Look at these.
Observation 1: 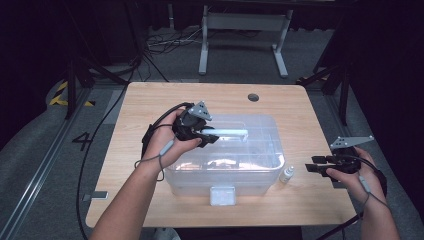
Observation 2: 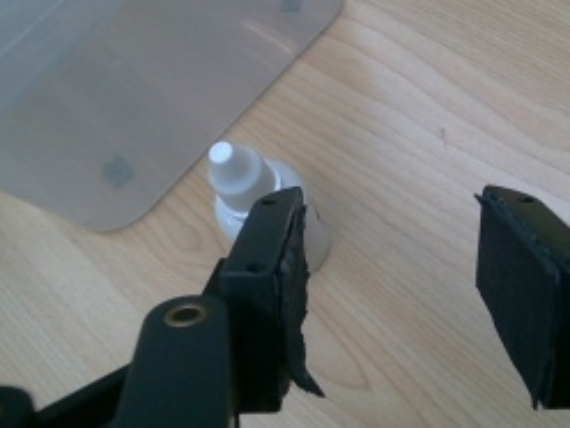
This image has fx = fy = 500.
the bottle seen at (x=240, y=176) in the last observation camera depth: 13.7 cm.
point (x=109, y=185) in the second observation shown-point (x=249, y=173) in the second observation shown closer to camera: Point (x=249, y=173) in the second observation shown.
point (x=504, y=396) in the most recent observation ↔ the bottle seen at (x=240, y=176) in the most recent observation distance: 12.1 cm.
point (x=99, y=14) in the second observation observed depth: 14.9 cm.
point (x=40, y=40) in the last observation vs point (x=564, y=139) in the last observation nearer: Point (x=40, y=40) in the last observation.
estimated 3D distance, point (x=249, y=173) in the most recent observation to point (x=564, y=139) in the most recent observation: 14.0 cm.
